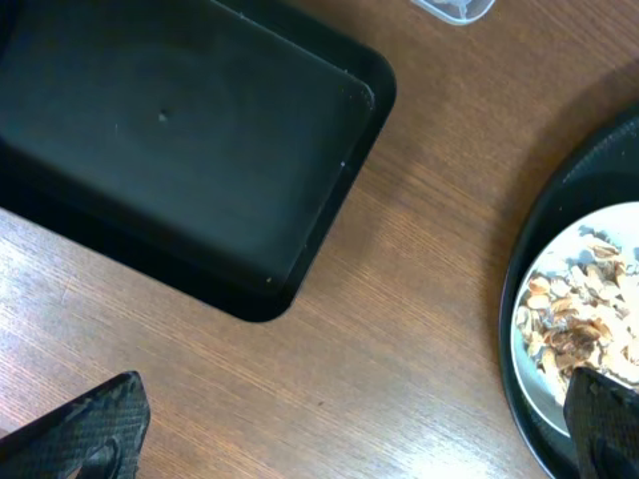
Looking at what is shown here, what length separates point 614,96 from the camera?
0.987ft

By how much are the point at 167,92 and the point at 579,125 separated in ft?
0.98

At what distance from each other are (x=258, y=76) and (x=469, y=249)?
0.644ft

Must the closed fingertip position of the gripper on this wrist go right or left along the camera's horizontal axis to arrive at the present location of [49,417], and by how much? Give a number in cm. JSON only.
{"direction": "left", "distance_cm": 5.3}

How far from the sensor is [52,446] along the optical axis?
7.1 centimetres

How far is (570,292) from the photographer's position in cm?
30.4

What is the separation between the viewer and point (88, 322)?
1.083 feet

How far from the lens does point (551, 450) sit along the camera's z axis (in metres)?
0.32

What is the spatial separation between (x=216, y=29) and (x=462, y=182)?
0.668ft

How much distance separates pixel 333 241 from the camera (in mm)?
318

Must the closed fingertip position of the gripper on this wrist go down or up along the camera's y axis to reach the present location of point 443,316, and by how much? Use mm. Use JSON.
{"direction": "down", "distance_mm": 24}

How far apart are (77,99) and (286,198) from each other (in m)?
0.16

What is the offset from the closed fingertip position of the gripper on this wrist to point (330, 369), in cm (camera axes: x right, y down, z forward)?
(0.1, 6.5, 23.4)

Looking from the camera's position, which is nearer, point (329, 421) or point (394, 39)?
point (394, 39)

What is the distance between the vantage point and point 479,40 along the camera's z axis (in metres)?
0.30

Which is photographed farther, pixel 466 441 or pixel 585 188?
pixel 466 441

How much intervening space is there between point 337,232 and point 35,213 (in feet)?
0.68

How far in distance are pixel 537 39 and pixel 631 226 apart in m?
0.16

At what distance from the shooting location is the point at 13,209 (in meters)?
0.31

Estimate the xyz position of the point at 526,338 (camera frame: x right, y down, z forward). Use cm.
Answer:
(15.5, 7.4, 31.0)

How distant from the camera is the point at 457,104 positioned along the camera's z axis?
30.5cm

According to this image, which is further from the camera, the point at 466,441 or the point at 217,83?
the point at 466,441

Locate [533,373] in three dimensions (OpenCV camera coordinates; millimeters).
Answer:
(160, 100, 308)

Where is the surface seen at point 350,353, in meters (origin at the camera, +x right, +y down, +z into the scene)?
(0.025, 0.086, 0.327)

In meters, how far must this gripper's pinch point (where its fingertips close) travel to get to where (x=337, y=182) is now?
0.23
